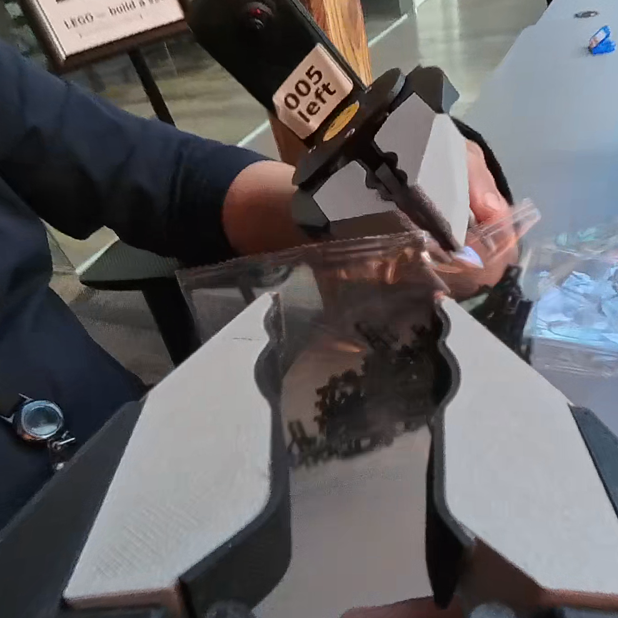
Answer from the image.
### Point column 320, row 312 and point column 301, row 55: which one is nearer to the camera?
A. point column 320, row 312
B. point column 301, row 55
A.

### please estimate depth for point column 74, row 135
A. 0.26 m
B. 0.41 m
B.

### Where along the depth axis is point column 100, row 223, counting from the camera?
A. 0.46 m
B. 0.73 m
A.

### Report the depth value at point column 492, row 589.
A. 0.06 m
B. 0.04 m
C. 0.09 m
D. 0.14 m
A.

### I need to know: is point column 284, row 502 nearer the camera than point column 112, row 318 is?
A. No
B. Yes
B.

